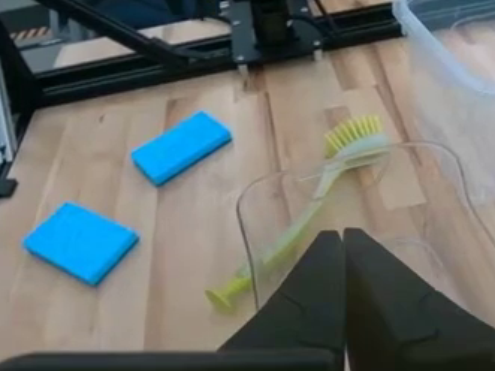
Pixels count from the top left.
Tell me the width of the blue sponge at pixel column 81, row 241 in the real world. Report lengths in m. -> Roughly 0.064 metres.
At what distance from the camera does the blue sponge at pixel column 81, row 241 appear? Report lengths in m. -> The depth is 0.476 metres.
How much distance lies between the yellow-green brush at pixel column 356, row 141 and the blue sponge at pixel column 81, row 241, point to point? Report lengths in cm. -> Approximately 29.4 centimetres.
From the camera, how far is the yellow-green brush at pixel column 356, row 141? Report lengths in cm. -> 50.6 centimetres from the camera.
